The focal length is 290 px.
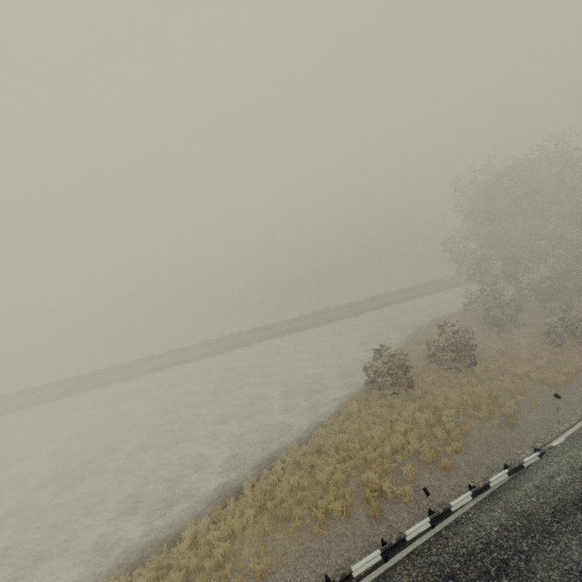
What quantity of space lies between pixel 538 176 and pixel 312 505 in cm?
3028

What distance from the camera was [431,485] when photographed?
11.6 metres

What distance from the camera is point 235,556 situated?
10.2 m

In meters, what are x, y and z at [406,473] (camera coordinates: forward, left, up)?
(12.02, -4.75, -7.53)

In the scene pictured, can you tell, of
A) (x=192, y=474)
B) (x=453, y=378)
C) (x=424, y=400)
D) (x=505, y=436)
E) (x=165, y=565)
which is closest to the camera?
(x=165, y=565)

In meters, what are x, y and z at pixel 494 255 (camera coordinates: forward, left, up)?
(26.78, -18.71, 3.31)

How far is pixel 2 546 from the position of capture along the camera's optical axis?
1323 centimetres

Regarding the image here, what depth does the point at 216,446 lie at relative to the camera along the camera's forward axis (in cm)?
1747

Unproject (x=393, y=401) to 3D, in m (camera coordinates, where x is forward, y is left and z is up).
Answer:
(17.53, -6.16, -6.66)

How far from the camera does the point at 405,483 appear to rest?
11938 mm

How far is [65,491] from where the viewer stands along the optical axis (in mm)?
16125

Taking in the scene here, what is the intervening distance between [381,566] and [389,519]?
5.82 ft

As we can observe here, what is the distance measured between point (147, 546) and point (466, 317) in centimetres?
3145

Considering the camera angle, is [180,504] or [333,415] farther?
[333,415]

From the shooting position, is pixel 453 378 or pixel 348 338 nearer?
pixel 453 378

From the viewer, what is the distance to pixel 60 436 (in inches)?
907

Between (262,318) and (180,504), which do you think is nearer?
(180,504)

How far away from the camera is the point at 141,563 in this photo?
1084 cm

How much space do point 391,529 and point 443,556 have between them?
173cm

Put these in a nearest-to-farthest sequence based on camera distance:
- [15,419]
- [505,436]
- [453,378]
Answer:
1. [505,436]
2. [453,378]
3. [15,419]
